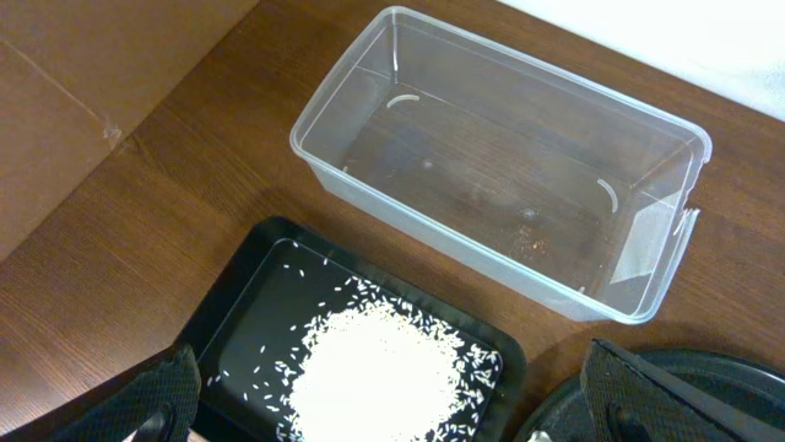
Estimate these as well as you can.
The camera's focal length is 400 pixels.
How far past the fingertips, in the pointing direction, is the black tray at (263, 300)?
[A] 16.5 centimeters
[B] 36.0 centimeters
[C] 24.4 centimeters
C
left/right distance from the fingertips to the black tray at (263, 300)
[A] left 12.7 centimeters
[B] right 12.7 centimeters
A
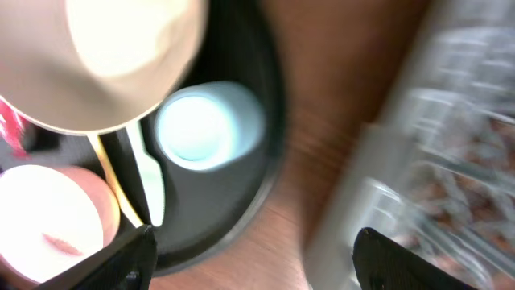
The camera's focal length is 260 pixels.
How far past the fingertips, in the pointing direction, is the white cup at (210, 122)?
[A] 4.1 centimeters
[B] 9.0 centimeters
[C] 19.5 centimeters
B
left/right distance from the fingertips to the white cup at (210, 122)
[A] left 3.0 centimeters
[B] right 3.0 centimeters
A
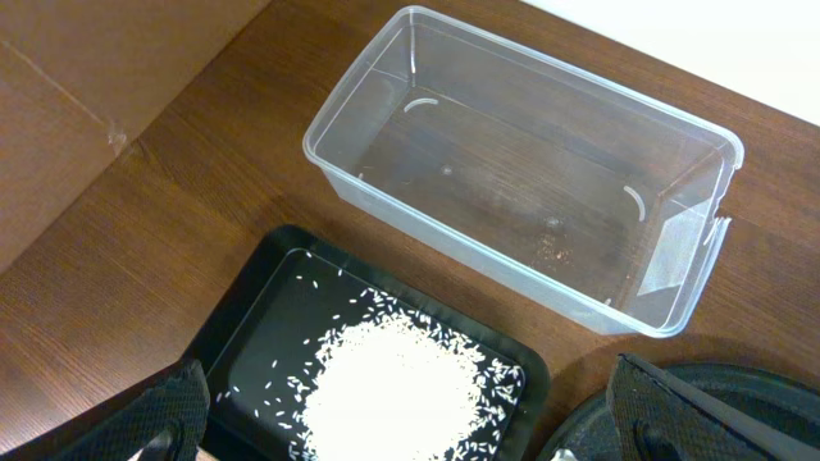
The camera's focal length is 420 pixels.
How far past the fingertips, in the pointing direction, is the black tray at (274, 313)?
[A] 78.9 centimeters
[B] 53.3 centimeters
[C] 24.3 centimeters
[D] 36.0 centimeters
C
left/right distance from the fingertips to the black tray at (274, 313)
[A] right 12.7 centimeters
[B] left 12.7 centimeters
B
